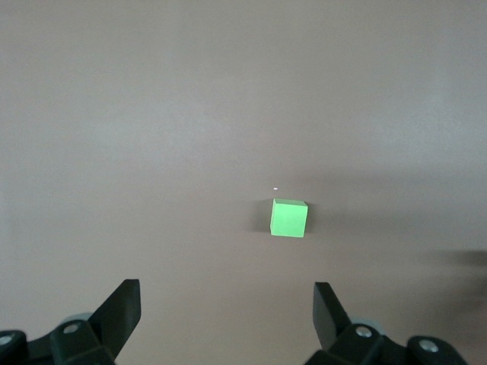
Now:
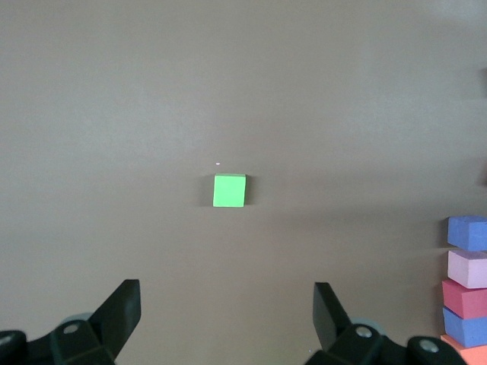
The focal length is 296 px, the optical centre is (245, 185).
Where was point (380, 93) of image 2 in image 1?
[455, 121]
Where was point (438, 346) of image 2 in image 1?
on the gripper
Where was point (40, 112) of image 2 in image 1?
[98, 127]
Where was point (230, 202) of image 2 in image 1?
[289, 231]
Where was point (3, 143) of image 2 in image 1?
[60, 156]
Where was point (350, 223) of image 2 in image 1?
[412, 259]
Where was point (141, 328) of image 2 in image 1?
[183, 353]
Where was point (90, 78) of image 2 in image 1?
[149, 94]
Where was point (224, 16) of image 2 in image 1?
[291, 35]
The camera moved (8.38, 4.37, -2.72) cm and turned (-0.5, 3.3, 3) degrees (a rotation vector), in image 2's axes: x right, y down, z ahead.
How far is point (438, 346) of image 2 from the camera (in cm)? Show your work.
In image 1: it moves with the camera, so can't triangulate
Depth: about 9.4 cm
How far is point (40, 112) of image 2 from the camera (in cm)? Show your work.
In image 1: (98, 127)
Lens distortion: small
Without the rotation = (98, 127) rotated by (0.5, -3.3, -3) degrees = (73, 131)
Disparity in x = 73 - 40 = 33 px
Pixels from centre = 73 - 245 = -172 px
Depth = (focal length * move right - pixels from centre * move ahead) / disparity = (296 * 8.38 - (-172) * (-2.72)) / 33 = (2480.48 - 467.84) / 33 = 2012.64 / 33 = 61.0 cm
